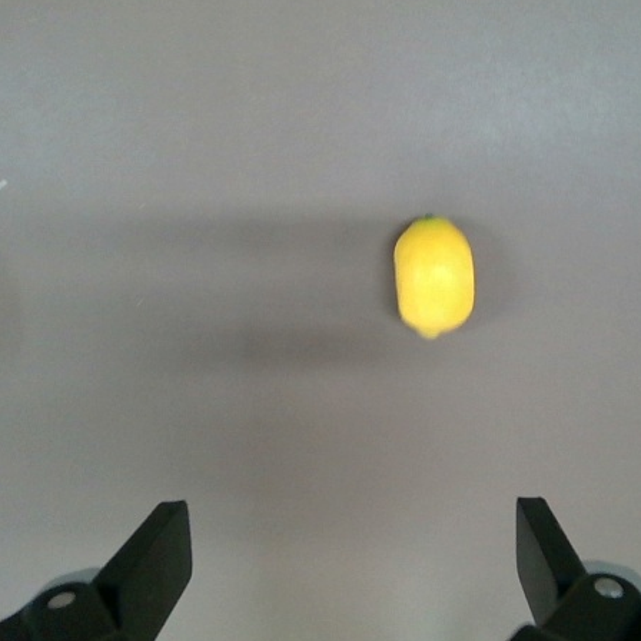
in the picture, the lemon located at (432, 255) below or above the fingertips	above
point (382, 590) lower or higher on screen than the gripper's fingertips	lower
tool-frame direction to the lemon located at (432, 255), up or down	up
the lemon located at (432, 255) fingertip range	25.1 centimeters
